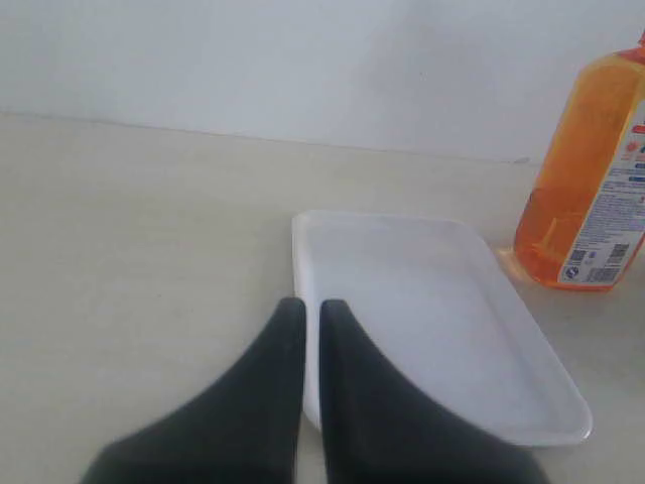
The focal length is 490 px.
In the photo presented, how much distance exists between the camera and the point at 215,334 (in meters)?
0.368

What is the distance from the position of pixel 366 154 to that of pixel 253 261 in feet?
0.963

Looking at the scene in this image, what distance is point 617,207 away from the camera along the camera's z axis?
1.366 ft

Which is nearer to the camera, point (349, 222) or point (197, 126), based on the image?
point (349, 222)

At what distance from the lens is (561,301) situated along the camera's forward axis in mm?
452

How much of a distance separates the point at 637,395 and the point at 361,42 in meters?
0.465

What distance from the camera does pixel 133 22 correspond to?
591 mm

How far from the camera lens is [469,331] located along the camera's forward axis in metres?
0.404

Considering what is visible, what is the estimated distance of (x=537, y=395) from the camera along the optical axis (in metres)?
0.355

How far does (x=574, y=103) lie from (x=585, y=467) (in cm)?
27.9

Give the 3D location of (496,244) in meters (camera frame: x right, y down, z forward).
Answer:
(0.184, 0.026, 0.522)

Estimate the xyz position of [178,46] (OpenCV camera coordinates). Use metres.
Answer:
(-0.173, -0.210, 0.609)

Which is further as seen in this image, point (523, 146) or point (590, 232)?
point (523, 146)

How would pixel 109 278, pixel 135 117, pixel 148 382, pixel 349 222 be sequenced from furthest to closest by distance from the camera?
pixel 135 117, pixel 349 222, pixel 109 278, pixel 148 382

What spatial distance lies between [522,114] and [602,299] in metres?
0.310

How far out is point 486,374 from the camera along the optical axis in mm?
366

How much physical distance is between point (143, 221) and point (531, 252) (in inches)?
14.77

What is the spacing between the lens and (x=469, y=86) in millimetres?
656

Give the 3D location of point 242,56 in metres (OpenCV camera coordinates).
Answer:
(-0.097, -0.202, 0.619)

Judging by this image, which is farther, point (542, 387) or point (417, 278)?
point (417, 278)

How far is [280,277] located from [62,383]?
18.0cm

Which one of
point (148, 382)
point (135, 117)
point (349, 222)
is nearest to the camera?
point (148, 382)

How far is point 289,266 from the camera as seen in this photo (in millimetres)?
447
